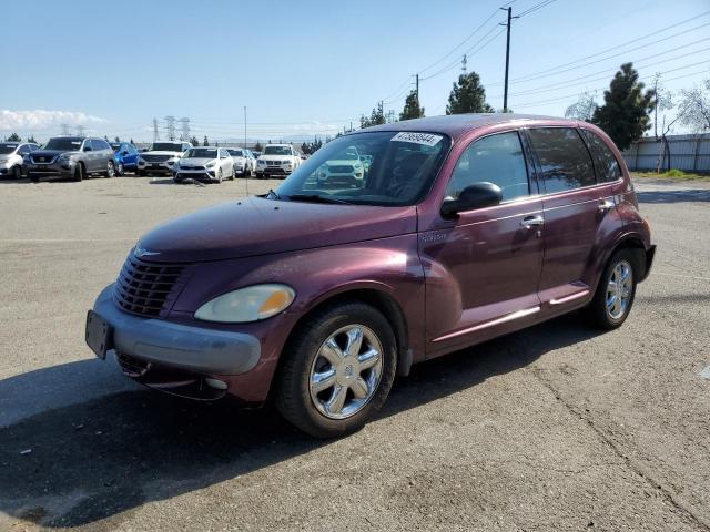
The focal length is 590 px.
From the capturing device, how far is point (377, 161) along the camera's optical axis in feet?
13.6

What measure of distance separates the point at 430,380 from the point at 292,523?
184cm

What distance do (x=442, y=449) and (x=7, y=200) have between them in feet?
55.9

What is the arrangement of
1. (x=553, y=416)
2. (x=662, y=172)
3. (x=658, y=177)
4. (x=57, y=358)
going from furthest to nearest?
(x=662, y=172) > (x=658, y=177) > (x=57, y=358) > (x=553, y=416)

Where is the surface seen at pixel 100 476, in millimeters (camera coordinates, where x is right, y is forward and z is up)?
(-1267, 2926, -1046)

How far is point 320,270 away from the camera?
10.2 ft

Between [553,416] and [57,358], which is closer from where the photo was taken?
[553,416]

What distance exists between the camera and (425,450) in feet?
10.5

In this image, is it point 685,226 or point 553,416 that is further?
point 685,226

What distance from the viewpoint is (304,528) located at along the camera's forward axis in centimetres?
255

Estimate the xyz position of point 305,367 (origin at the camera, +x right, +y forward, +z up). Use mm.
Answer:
(-258, 3070, -530)

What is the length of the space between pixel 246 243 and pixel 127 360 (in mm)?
936

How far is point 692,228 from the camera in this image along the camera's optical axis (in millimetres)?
12234

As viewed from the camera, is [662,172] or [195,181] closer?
[195,181]

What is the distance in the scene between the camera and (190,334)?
2916 mm

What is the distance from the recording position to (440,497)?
2.78 metres

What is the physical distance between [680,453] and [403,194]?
216 cm

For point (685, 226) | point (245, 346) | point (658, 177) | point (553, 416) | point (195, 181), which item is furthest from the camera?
point (658, 177)

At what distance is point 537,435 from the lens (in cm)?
338

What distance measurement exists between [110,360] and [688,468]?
12.5 feet

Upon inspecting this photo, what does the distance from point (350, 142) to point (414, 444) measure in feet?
7.95

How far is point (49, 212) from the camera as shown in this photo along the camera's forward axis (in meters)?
13.6

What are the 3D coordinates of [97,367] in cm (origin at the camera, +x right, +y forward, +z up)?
(-189, 430, -74)
